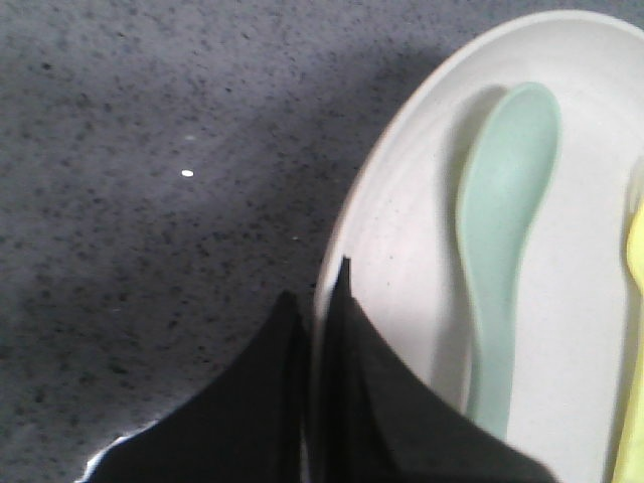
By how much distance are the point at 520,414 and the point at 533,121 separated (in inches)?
4.15

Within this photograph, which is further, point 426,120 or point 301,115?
point 301,115

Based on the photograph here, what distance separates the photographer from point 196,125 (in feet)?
0.611

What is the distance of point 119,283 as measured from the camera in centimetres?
16.6

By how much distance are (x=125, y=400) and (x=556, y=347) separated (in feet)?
0.503

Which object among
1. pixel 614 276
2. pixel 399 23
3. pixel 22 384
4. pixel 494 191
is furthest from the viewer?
pixel 399 23

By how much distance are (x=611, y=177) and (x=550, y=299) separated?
5.8 cm

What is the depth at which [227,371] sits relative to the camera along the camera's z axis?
0.081 meters

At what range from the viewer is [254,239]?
0.187 meters

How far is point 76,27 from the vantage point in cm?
17.4

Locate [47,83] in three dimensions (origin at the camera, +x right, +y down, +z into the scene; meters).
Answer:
(-0.093, -0.046, 0.167)

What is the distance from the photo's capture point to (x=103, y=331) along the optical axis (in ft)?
0.529

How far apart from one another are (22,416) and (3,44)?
0.389 ft

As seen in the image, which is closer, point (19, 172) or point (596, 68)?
point (19, 172)

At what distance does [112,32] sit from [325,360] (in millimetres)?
143

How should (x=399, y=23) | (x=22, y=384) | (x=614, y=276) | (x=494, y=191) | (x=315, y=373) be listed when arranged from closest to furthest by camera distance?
(x=315, y=373) → (x=22, y=384) → (x=494, y=191) → (x=614, y=276) → (x=399, y=23)

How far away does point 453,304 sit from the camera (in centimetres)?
16.6

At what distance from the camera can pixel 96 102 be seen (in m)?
0.173

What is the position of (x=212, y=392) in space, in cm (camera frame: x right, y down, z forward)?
(-1.6, 2.6, 7.4)

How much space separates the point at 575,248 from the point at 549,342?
3.8 cm

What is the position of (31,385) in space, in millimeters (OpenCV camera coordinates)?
(-89, 51, 151)

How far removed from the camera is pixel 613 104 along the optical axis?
0.636ft

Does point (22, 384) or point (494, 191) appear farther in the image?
point (494, 191)
